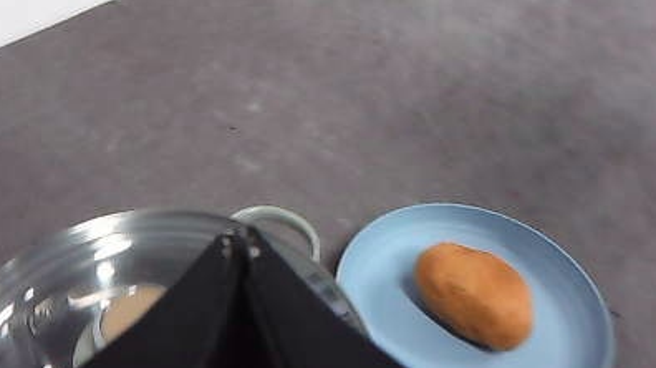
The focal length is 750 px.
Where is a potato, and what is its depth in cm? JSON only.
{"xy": [476, 294], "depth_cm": 53.9}
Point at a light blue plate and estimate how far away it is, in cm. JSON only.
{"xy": [567, 352], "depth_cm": 55.6}
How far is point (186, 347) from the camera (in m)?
0.089
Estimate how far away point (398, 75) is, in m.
0.834
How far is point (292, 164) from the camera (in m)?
0.725
